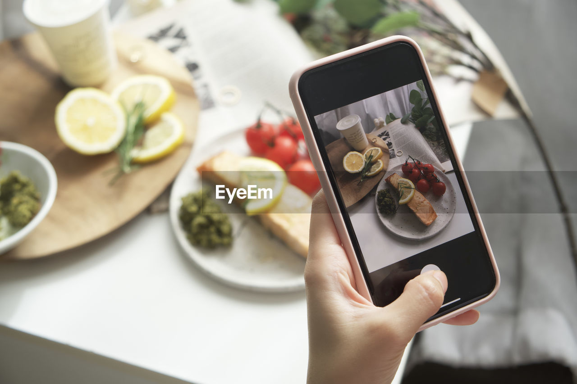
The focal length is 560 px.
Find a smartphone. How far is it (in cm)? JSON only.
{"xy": [377, 164], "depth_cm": 28.4}
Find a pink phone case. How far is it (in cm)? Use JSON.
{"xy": [327, 183], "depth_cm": 28.0}
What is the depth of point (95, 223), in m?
0.395
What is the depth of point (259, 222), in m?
0.407
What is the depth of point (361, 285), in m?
0.285
